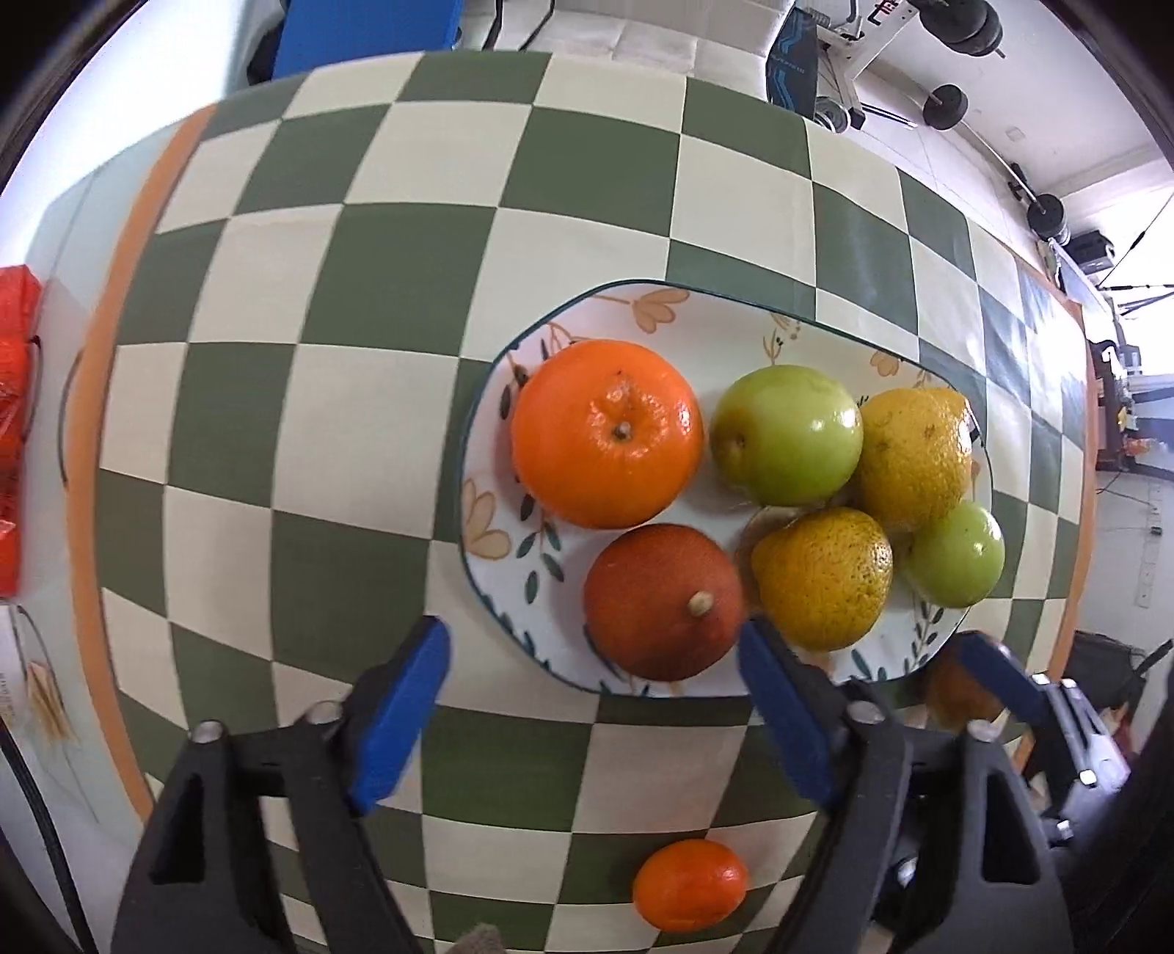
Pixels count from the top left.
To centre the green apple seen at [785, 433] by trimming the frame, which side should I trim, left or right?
left
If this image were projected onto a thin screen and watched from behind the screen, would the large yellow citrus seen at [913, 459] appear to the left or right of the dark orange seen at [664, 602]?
left
